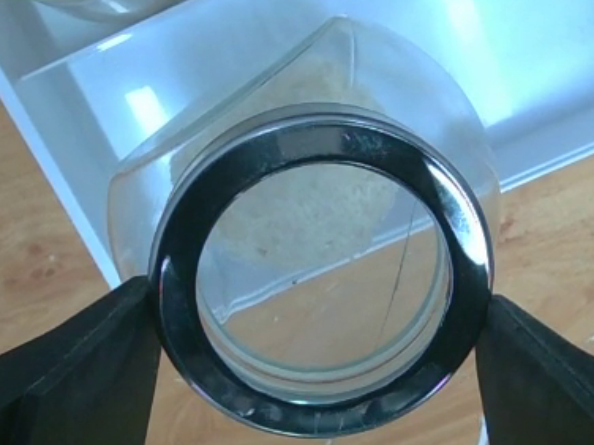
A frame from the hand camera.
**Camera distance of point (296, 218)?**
134 millimetres.

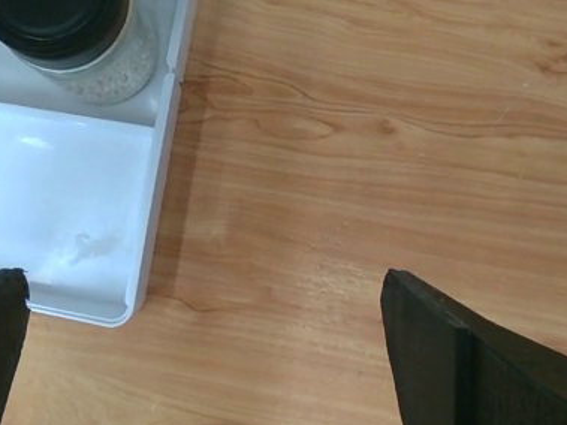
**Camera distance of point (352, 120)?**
374 millimetres.

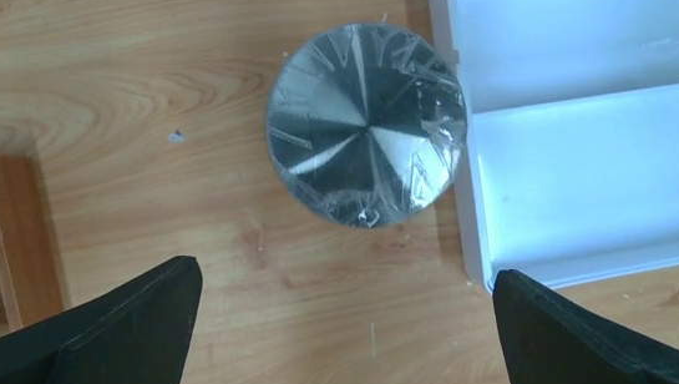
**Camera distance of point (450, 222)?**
341 millimetres.

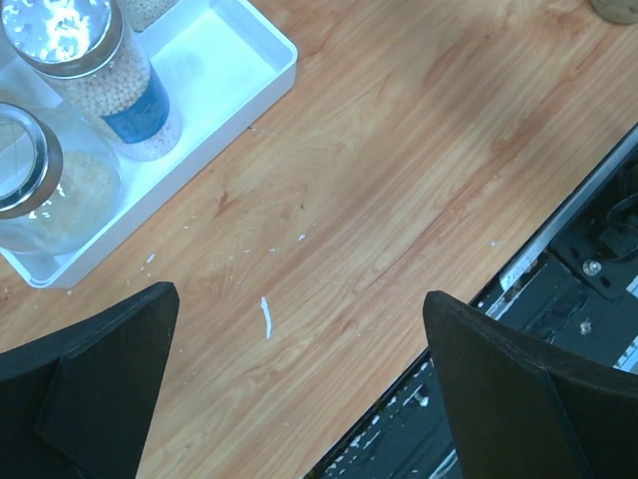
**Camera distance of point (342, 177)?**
372 millimetres.

